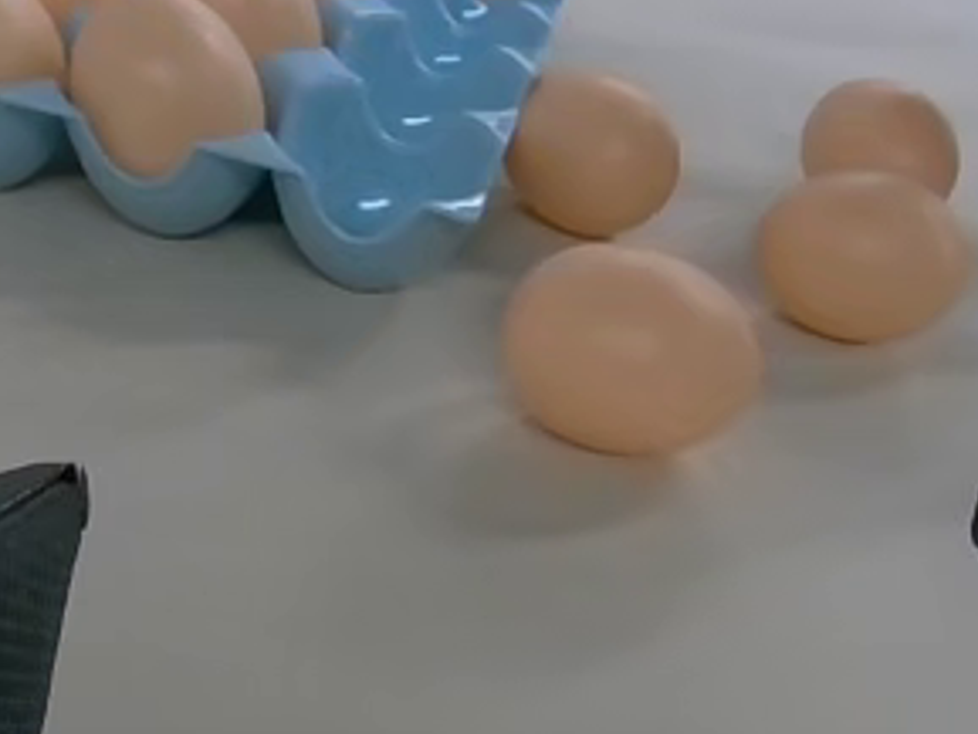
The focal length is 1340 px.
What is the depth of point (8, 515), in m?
0.086
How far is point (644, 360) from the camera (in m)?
0.240
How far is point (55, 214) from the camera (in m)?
0.298
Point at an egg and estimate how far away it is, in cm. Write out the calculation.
Position in the image: (631, 356)
Edge pixels: (506, 331), (759, 374)
Size in the image = sqrt((759 - 506)**2 + (374 - 331)**2) = 257 px
Physical size ~ 4.8 cm
Distance from the camera = focal length * physical size / size in the image = 1340 * 4.8 / 257 = 25.0 cm
